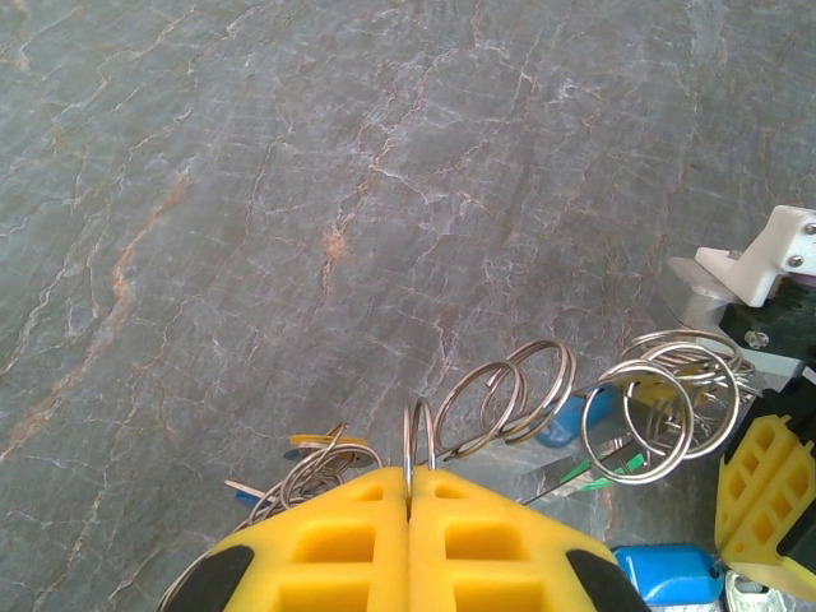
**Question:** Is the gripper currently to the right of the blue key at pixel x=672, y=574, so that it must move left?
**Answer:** No

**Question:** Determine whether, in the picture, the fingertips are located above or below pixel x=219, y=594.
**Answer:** The fingertips appear above pixel x=219, y=594 in the picture.

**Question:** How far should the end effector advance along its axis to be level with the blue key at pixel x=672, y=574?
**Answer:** 6.8 centimeters from the fingertips.

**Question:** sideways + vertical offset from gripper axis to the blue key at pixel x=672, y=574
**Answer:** The gripper should go 10.9 centimeters to the right and 11.5 centimeters down.

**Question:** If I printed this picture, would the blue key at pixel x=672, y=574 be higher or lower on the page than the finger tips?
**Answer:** In the picture, the blue key at pixel x=672, y=574 appears lower than the finger tips.

